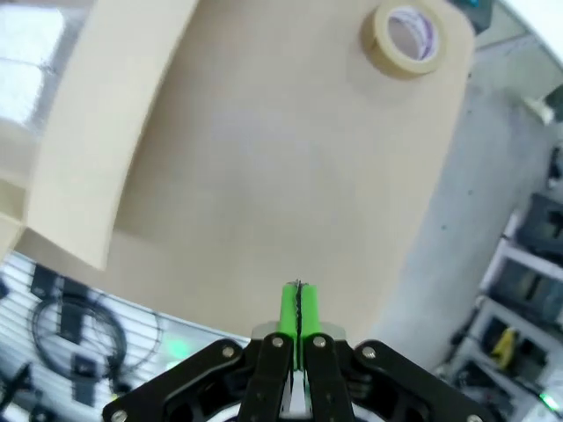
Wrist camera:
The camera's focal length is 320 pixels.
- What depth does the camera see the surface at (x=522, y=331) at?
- 118.5 cm.
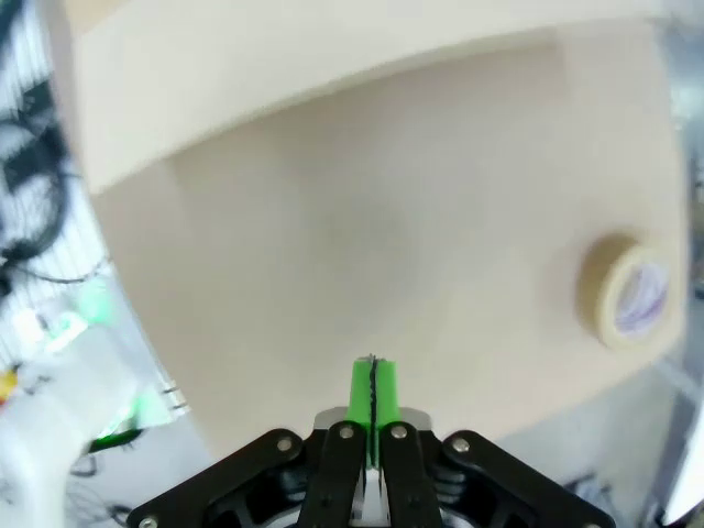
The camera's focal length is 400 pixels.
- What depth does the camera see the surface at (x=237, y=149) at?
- 30.2 cm.
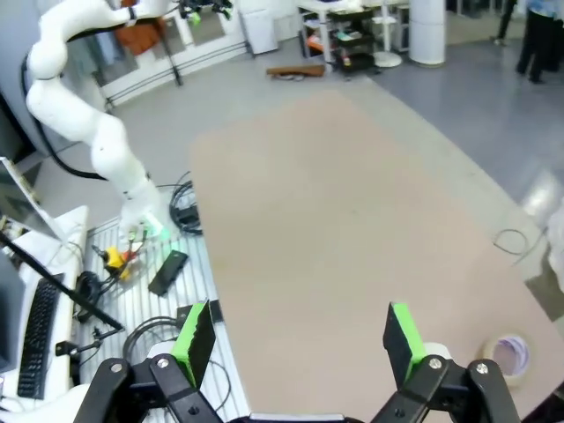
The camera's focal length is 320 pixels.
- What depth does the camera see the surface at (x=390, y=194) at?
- 75.6 cm.
